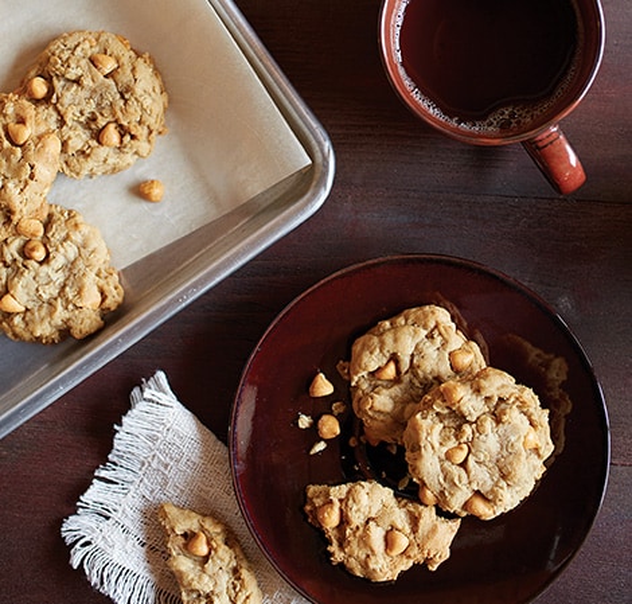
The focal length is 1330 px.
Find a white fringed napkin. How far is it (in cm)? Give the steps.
Position in the image: (137, 495)
Edge pixels: (151, 603), (162, 371)
Size in pixels = sqrt((162 - 151)**2 + (603 - 371)**2) = 232 px
Physical size ~ 10.8 cm
Distance from the camera = focal length * physical size / size in pixels = 1330 * 10.8 / 232 = 61.9 cm
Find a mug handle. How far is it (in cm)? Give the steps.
Position in the image: (557, 160)
Edge pixels: (539, 133), (577, 189)
Size in pixels = sqrt((577 - 539)**2 + (189 - 133)**2) = 68 px
Physical size ~ 2.8 cm
Distance from the camera = focal length * physical size / size in pixels = 1330 * 2.8 / 68 = 54.8 cm
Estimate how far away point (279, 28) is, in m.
0.609
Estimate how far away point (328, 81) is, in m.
0.610
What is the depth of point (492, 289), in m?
0.593
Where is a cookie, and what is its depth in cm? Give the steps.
Position in the image: (378, 529)
Edge pixels: (305, 507), (449, 552)
Size in pixels = sqrt((449 - 305)**2 + (552 - 507)**2) = 151 px
Physical size ~ 6.7 cm
Distance from the camera = focal length * physical size / size in pixels = 1330 * 6.7 / 151 = 59.0 cm
